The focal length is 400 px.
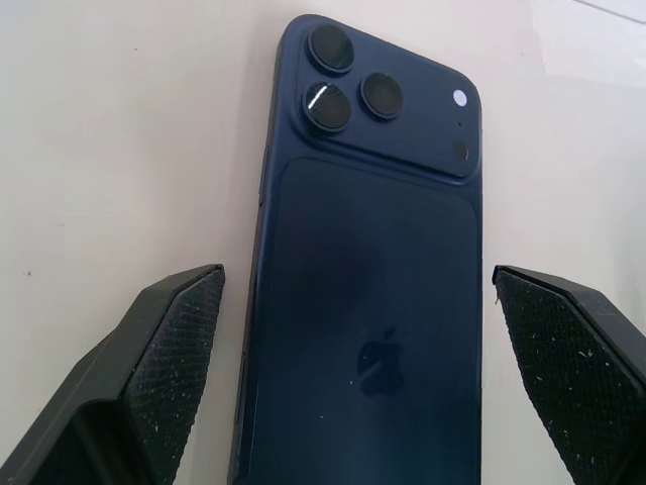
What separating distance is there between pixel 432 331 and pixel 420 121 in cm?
6.5

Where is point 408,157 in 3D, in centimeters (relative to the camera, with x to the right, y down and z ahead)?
(2.6, -2.7, 12.2)

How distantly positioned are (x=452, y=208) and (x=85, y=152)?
0.106 meters

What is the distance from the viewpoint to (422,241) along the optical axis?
12.2 centimetres

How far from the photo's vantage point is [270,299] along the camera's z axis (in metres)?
0.097

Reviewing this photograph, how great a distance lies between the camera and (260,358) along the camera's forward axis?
9.5cm

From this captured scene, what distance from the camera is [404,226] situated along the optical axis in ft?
0.392

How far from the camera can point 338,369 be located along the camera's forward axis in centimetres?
10.4

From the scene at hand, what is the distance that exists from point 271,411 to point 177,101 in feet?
0.276

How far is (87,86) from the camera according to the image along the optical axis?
0.099m

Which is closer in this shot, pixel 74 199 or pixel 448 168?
pixel 74 199

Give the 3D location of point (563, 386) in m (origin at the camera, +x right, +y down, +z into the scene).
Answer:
(0.045, 0.027, 0.073)

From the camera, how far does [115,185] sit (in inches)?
3.87

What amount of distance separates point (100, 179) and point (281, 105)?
0.049 m

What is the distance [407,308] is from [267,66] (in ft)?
0.277

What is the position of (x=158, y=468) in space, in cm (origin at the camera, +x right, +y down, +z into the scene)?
(-2.6, 3.6, 6.3)

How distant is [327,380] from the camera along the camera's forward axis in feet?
0.334

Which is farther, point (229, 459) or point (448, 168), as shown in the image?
point (448, 168)

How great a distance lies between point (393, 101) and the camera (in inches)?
4.74
